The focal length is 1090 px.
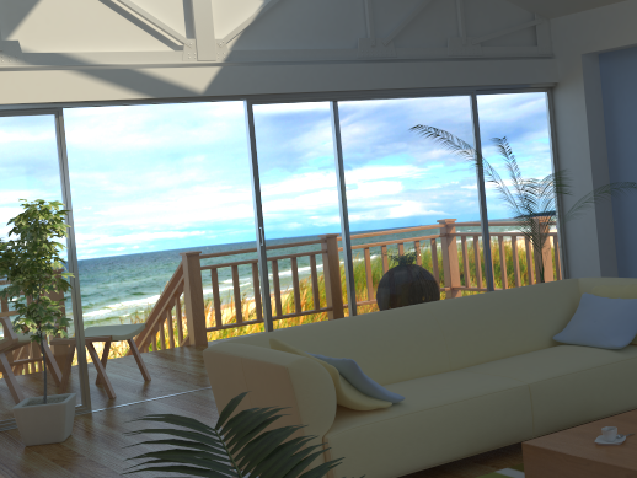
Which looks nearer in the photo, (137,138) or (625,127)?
(625,127)

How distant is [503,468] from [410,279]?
368 cm

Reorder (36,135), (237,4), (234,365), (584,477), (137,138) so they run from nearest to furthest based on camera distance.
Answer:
1. (584,477)
2. (234,365)
3. (36,135)
4. (237,4)
5. (137,138)

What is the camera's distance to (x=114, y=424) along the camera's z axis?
22.4ft

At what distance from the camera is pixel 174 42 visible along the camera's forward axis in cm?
757

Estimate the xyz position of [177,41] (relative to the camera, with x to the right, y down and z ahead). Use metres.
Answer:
(-0.96, -1.36, 7.55)

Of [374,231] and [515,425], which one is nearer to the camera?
[515,425]

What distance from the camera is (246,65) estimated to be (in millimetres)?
7831

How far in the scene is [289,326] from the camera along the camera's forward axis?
798cm

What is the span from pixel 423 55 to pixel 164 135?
6361 mm

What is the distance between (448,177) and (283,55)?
1.71 metres

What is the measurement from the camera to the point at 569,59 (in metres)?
9.00

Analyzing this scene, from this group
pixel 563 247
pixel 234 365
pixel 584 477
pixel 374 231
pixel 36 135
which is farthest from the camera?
pixel 563 247

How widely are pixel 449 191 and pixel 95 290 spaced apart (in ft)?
21.8

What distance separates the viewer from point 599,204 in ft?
29.4

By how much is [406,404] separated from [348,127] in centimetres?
377

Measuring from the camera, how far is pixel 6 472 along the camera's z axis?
19.4ft

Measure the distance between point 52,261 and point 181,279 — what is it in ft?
9.10

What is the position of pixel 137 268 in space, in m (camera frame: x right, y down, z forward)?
(-2.28, 0.36, 14.20)

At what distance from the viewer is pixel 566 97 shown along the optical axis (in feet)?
29.8

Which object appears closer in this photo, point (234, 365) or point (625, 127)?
point (234, 365)

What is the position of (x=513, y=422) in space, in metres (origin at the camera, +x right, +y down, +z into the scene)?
(0.89, 0.84, 4.98)

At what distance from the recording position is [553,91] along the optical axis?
9217 mm
